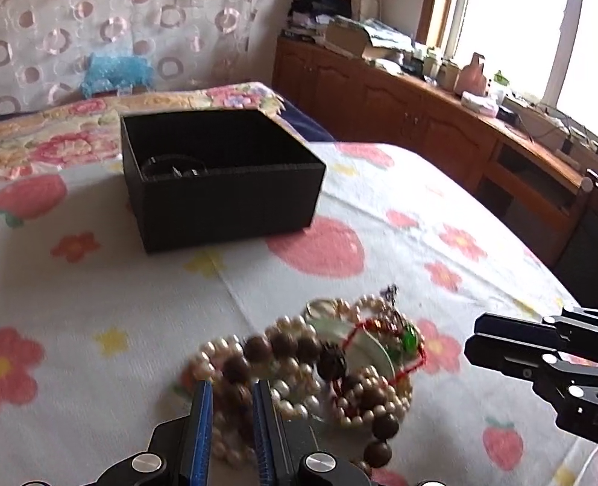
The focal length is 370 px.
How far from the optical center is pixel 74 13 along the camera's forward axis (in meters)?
1.38

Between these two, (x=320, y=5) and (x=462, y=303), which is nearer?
(x=462, y=303)

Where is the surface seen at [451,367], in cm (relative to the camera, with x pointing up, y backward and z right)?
(-7.4, -21.4, 10.0)

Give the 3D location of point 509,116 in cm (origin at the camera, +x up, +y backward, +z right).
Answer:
(57.6, -137.0, 92.9)

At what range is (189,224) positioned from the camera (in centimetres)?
22.9

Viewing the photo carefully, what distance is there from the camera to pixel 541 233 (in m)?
1.32

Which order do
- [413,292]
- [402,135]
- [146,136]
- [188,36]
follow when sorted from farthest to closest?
[188,36] → [402,135] → [146,136] → [413,292]

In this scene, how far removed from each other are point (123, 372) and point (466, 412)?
195 millimetres

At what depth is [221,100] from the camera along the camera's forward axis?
1337 mm

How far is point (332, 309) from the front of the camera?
0.741ft

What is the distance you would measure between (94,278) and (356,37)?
1.80m

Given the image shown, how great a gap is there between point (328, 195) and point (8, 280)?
273 millimetres

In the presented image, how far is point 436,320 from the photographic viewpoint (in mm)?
245

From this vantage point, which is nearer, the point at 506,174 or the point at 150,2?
the point at 506,174

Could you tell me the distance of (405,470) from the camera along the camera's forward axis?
15.3cm

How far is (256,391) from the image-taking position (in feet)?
0.35

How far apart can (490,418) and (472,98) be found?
1420mm

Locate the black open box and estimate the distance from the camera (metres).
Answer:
[222, 179], 0.220 metres
